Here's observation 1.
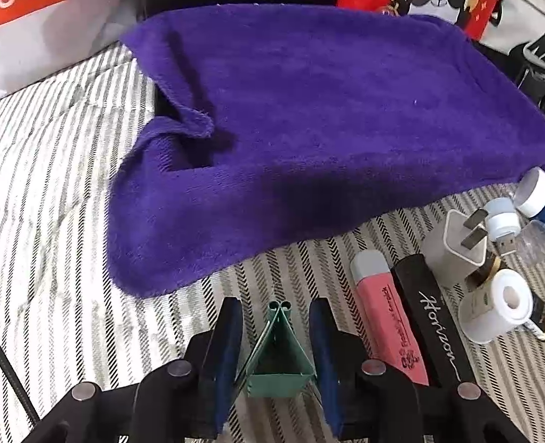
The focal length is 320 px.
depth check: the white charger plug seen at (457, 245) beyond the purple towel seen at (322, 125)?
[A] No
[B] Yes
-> A
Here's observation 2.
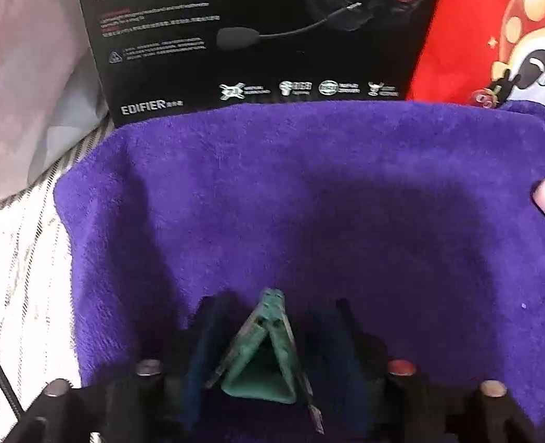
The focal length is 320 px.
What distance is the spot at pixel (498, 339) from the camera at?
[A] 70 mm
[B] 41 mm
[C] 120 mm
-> C
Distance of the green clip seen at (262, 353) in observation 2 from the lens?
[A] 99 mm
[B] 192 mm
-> A
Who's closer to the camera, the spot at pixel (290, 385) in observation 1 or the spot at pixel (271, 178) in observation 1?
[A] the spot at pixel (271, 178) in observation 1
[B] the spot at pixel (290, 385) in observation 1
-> B
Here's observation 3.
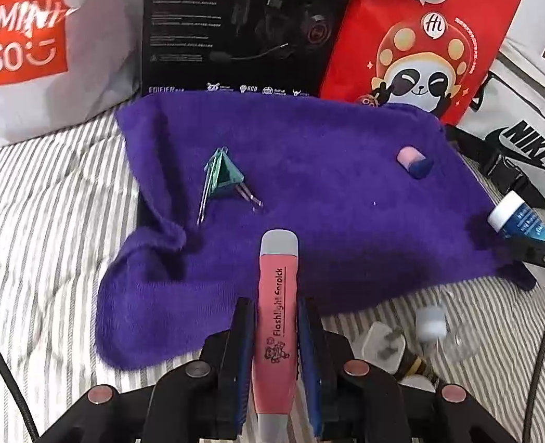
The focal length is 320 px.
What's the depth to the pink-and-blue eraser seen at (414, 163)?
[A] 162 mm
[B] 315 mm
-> B
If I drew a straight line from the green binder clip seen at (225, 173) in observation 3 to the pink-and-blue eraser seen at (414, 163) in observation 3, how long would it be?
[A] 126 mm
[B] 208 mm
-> B
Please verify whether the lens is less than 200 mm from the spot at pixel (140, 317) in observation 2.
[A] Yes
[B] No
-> A
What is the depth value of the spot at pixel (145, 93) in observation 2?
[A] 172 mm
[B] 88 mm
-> A
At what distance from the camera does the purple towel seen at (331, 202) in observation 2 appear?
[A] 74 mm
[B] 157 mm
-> B
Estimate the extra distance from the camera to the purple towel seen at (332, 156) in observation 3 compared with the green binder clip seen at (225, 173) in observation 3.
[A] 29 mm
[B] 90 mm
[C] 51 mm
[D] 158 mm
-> B
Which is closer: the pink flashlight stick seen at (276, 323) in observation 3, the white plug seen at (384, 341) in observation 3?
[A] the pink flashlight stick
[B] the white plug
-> A
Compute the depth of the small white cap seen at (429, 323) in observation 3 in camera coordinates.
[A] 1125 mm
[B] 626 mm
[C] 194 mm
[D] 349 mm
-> C
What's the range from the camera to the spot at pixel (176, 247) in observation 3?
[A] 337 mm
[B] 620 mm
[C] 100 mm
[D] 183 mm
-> D
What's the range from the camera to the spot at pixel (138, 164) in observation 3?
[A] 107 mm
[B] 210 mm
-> B
